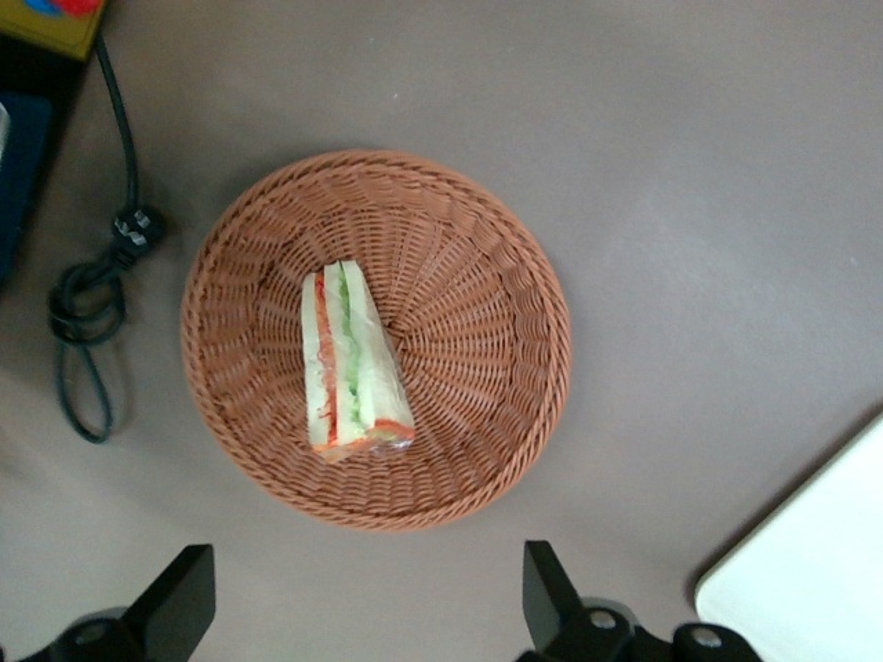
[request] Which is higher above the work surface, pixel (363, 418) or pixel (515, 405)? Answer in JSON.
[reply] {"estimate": "pixel (363, 418)"}
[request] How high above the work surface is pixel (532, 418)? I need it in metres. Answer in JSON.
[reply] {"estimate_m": 0.048}
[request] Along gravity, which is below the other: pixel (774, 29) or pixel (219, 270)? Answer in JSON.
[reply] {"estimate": "pixel (774, 29)"}
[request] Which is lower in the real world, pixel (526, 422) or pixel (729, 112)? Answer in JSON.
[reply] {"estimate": "pixel (729, 112)"}
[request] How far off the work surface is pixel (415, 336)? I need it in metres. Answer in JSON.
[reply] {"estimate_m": 0.017}
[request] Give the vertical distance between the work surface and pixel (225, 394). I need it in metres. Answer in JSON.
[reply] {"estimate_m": 0.041}
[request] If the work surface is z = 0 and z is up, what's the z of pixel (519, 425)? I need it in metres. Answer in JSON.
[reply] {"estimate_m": 0.040}
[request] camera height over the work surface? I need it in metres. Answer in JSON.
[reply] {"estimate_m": 0.432}
